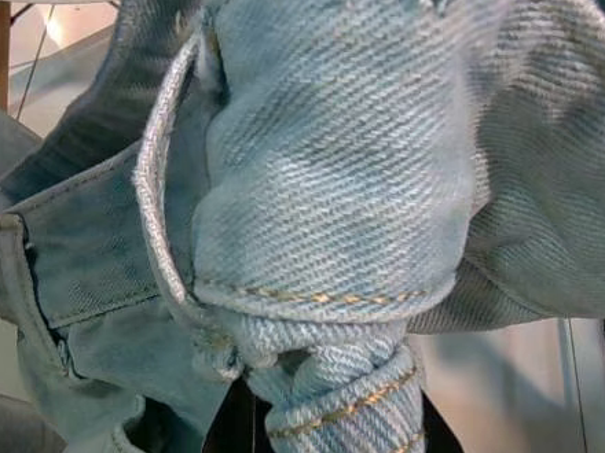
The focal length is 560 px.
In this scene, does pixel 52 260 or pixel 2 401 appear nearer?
pixel 52 260

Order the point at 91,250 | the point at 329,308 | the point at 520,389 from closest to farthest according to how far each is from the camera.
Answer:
the point at 329,308 → the point at 91,250 → the point at 520,389

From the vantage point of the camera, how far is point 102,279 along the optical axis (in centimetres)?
15.2

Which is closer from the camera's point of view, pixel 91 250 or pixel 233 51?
pixel 233 51

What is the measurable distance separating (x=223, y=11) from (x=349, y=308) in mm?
38

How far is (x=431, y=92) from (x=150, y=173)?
0.119ft

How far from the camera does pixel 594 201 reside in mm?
83

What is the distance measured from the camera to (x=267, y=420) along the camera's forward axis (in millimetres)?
68

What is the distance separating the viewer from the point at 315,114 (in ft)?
0.201

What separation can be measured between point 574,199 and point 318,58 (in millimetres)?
48

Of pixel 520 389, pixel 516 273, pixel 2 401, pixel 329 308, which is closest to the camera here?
pixel 329 308

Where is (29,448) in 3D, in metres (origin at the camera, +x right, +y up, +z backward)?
(-0.179, -0.145, -0.344)

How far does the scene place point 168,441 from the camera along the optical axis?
131mm

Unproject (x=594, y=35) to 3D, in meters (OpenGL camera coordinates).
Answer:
(0.033, 0.021, -0.065)

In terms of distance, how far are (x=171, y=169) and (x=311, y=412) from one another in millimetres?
41

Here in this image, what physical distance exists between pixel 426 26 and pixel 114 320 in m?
0.121

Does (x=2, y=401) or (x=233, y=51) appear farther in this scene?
(x=2, y=401)

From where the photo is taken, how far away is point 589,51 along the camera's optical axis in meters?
0.066

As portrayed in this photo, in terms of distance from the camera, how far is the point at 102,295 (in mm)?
153

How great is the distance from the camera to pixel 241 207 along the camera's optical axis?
64 mm

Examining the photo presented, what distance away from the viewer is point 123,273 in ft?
0.488

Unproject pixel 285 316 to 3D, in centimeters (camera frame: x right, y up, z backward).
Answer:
(-0.2, -1.0, -6.1)

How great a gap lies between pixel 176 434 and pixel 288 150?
95 millimetres
